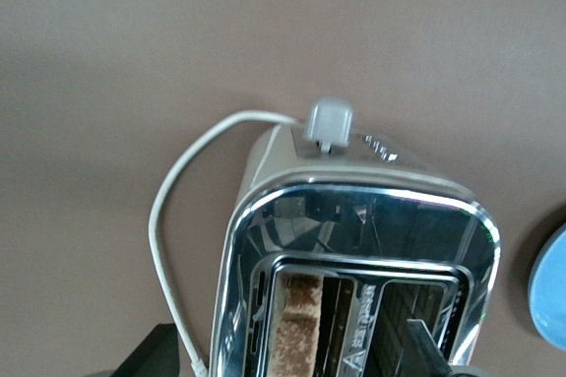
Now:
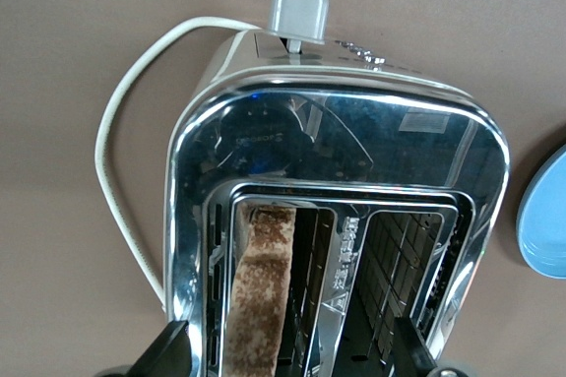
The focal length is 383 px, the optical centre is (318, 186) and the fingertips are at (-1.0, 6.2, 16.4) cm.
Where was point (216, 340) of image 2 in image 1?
out of view
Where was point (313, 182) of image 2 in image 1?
[338, 256]
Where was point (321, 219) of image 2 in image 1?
[343, 287]
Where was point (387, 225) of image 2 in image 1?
[401, 293]
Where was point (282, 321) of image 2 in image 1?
[312, 369]
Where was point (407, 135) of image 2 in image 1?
[412, 221]
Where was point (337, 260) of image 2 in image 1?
[356, 321]
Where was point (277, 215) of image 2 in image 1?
[308, 281]
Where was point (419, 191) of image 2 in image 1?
[425, 265]
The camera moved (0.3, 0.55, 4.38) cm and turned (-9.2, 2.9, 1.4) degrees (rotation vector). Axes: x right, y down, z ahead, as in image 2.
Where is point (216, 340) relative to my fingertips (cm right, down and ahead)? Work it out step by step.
In image 1: out of view, so can't triangulate
Depth by eye ~ 18.2 cm
Right of the camera = (x - centre x) * depth / focal length = (216 - 318) * 18.2 / 383 = -4.8 cm
Down from the camera = (y - centre y) * depth / focal length = (340 - 186) * 18.2 / 383 = 7.3 cm
From the fingertips = (right, down, depth) - fingertips = (-4.8, 7.3, 18.2) - (-1.0, 6.2, 16.4) = (-3.8, 1.1, 1.8) cm
Would closing now pinch that exact spot? no
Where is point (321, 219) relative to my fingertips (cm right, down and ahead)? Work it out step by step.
In image 1: (343, 287)
Lens distortion: small
Without the rotation = (343, 287) rotated by (9.2, -2.9, -1.4) degrees = (325, 223)
Parallax in x = 325 - 321 = 4 px, too small to triangulate
Depth by eye ~ 17.4 cm
Right of the camera = (x - centre x) * depth / focal length = (321 - 318) * 17.4 / 383 = 0.1 cm
Down from the camera = (y - centre y) * depth / focal length = (219 - 186) * 17.4 / 383 = 1.5 cm
From the fingertips = (right, down, depth) - fingertips = (0.1, 1.5, 17.4) - (-1.0, 6.2, 16.4) = (1.1, -4.7, 1.0) cm
Would closing now pinch that exact spot? no
